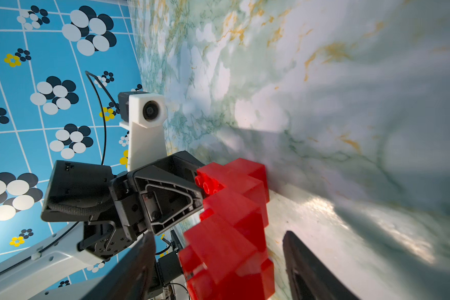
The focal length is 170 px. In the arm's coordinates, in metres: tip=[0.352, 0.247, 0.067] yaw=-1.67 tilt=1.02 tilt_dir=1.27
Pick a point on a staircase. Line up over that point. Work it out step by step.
Staircase: pixel (233, 232)
Spot straight below the gripper: (215, 241)
Gap right in the image ≈ 0.007 m
Gap up in the image ≈ 0.009 m
Image right, in the arm's axes = (cos(yaw), sin(yaw)) = (cos(-1.67), sin(-1.67)) = (-0.099, -0.995)
Image up, in the arm's axes = (-sin(yaw), cos(yaw)) = (0.995, -0.099)
Move = gap right × image right + gap up × image up = 0.007 × (-0.099, -0.995) + 0.009 × (0.995, -0.099) = (0.008, -0.008) m
New position = tip + move = (0.352, 0.247) + (0.008, -0.008) = (0.360, 0.239) m
Length of the move = √(0.008² + (-0.008)²) = 0.011 m
Lined up to begin with (within 0.02 m)? 0.011 < 0.02, so yes
